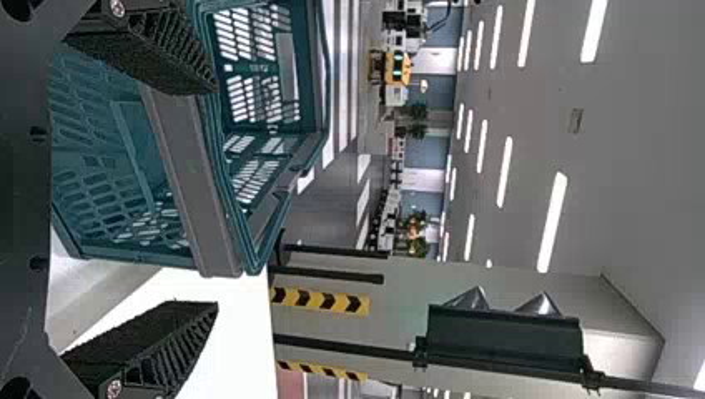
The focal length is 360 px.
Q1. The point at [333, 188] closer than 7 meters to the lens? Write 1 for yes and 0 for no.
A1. 1

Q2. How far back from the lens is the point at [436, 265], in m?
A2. 3.159 meters

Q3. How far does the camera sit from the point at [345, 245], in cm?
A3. 621.8 centimeters

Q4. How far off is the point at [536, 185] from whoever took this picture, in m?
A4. 4.734 meters

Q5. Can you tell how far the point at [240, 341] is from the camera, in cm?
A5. 64.3 centimeters

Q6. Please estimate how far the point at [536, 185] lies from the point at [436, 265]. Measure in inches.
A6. 95.6 inches

